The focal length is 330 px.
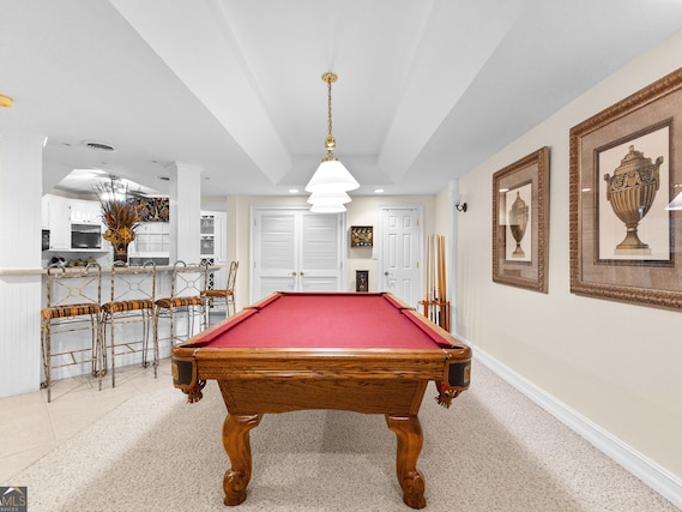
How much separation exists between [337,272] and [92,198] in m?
5.01

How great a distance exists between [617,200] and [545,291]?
2.97 feet

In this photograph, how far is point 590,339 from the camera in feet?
7.05

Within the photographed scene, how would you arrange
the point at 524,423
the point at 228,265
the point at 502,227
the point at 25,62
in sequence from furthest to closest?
the point at 228,265 → the point at 502,227 → the point at 524,423 → the point at 25,62

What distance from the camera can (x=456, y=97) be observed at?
7.36 ft

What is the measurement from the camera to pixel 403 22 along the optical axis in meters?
2.02

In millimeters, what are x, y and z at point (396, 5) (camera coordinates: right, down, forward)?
(315, -1440, 1877)

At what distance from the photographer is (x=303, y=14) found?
1944mm

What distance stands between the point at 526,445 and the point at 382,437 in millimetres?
874

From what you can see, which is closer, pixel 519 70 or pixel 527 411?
pixel 519 70

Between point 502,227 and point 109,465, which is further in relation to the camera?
point 502,227

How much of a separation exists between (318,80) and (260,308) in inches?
74.7

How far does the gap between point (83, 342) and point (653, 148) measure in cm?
464

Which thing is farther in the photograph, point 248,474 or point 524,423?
point 524,423

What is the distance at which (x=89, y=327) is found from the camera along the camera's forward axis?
10.1 feet

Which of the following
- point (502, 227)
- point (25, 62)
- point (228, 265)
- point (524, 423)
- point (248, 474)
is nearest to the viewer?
point (248, 474)

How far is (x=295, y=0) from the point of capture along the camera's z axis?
1.83m

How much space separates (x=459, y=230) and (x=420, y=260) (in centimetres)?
137

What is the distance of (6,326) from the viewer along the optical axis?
8.85 feet

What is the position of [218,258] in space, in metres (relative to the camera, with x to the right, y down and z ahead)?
(-2.66, 0.05, 7.01)

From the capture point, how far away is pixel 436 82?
2353 millimetres

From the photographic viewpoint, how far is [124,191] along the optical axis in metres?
6.13

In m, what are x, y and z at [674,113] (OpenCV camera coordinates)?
(1.60, -0.69, 1.60)
